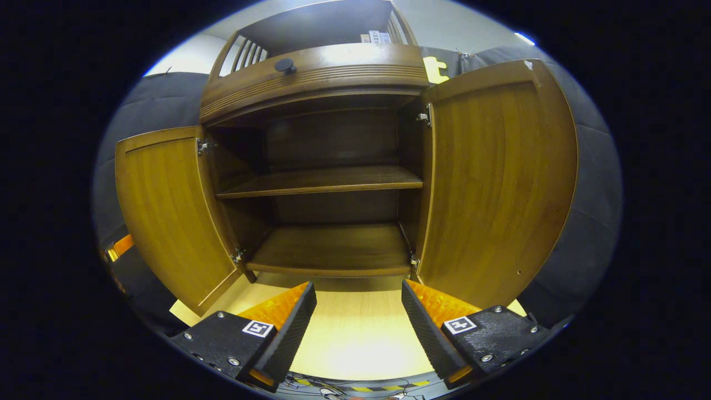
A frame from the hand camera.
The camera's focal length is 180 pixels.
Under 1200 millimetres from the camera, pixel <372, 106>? yes
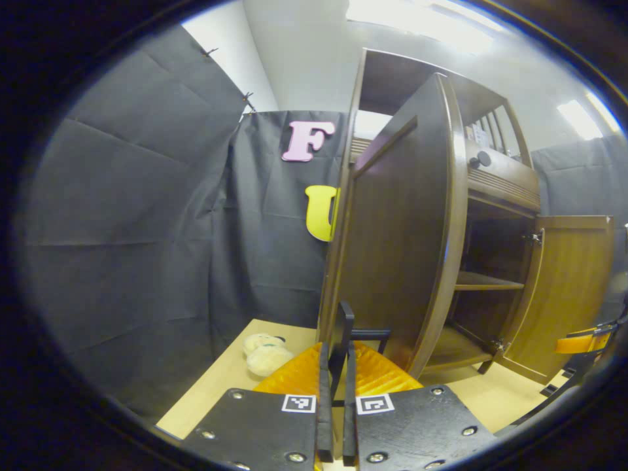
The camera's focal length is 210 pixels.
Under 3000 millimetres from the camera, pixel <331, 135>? yes
